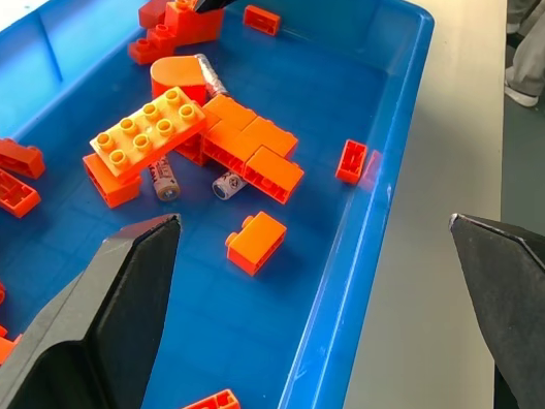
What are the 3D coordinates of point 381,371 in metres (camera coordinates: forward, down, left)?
(0.204, 0.085, -0.055)

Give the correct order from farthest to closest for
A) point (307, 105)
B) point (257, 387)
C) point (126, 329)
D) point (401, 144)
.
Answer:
point (307, 105)
point (401, 144)
point (257, 387)
point (126, 329)

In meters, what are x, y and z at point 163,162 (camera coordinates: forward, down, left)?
(0.238, -0.024, 0.063)

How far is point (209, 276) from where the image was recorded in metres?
0.213

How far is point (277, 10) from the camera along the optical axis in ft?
1.129

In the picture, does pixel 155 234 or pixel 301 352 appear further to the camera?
pixel 301 352

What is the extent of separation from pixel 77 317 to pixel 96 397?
0.014 meters

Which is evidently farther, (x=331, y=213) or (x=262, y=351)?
(x=331, y=213)

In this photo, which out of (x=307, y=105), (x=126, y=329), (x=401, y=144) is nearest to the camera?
(x=126, y=329)

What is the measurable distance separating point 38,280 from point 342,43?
11.29 inches

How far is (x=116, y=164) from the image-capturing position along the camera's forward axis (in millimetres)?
211

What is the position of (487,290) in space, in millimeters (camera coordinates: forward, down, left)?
(86, 19, -47)

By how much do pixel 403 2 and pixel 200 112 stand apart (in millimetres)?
199

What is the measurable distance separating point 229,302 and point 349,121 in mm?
165

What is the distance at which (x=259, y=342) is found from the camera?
0.199 meters

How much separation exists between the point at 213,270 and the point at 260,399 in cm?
6.8

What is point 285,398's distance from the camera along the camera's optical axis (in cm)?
18.5

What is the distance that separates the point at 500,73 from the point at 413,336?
0.306m

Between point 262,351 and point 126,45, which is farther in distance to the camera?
point 126,45

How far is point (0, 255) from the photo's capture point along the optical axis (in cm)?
19.9

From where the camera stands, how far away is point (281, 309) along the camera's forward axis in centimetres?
21.0

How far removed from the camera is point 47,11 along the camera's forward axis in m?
0.234

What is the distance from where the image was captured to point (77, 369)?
6.1 cm
